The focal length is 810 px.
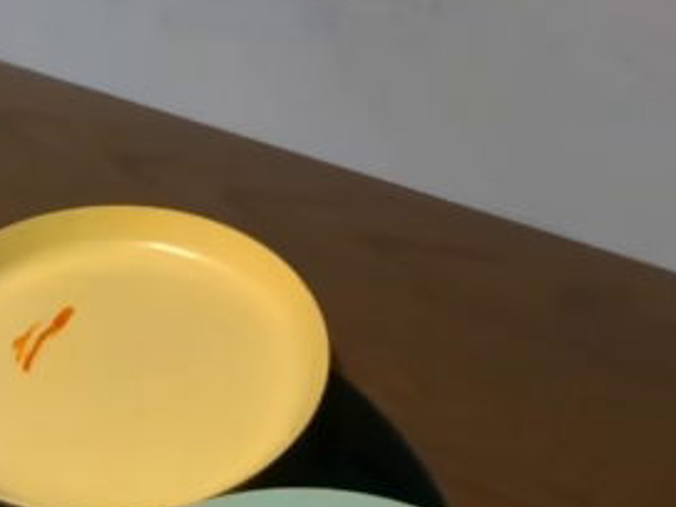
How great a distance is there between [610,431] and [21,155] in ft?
1.38

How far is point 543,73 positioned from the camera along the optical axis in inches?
21.79

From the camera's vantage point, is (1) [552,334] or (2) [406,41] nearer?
(1) [552,334]

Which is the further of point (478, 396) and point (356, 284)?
point (356, 284)

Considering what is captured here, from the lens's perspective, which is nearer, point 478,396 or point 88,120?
point 478,396

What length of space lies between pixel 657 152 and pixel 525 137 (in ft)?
0.28

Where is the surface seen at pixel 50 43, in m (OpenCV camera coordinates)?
(-0.245, -0.179, 0.668)

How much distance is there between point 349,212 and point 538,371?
0.18m

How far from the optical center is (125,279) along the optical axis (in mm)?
387

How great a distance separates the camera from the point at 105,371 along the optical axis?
13.60 inches

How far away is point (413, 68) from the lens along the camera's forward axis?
579 millimetres

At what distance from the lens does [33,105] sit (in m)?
0.64

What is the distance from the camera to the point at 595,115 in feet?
1.82

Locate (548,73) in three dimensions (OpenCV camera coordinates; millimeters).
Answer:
(140, -121, 552)

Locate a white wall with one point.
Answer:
[490, 6]

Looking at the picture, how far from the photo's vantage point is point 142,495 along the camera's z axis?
11.73 inches

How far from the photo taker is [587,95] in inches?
21.68

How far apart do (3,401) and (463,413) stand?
0.21 m
